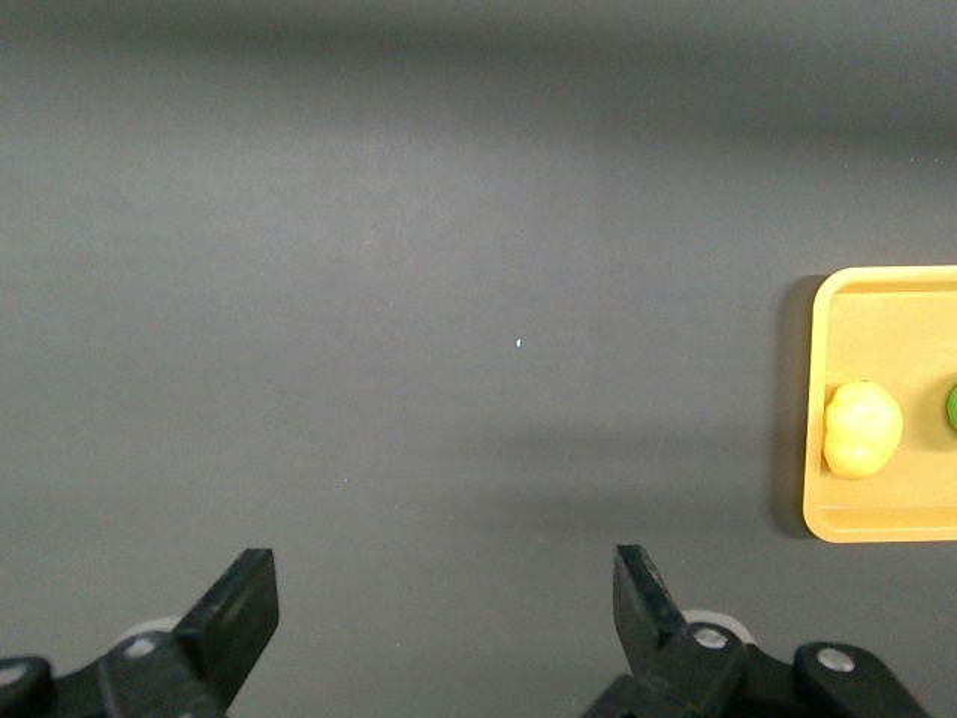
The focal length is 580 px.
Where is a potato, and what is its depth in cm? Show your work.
Position in the image: (862, 428)
Endpoints: (861, 477), (866, 381)
Apparent size = sqrt((866 - 861)^2 + (477 - 381)^2) = 96 px
True size: about 8.9 cm
Depth = focal length * true size / apparent size = 580 * 8.9 / 96 = 53.8 cm
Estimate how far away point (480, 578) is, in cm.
59.0
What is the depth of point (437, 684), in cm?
60.4
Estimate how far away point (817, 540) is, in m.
0.587
